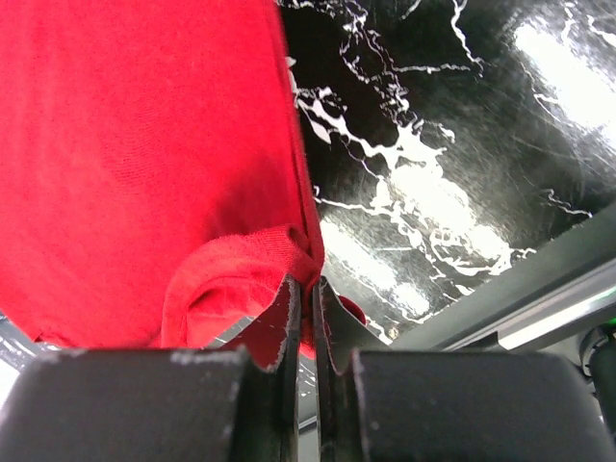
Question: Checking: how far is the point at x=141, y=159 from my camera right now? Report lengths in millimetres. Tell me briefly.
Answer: The z-distance from the camera to the point at x=141, y=159 is 284 millimetres.

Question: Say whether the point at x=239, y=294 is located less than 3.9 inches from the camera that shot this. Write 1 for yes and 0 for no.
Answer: 0

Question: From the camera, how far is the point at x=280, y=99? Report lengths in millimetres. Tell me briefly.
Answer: Seen from the camera, the point at x=280, y=99 lies at a depth of 216 millimetres.

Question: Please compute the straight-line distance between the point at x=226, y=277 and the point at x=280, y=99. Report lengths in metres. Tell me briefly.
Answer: The distance from the point at x=226, y=277 to the point at x=280, y=99 is 0.112 metres.

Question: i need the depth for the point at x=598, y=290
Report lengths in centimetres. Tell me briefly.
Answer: The distance from the camera to the point at x=598, y=290 is 22.0 centimetres.

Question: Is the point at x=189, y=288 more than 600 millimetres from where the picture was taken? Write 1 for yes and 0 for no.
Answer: 0

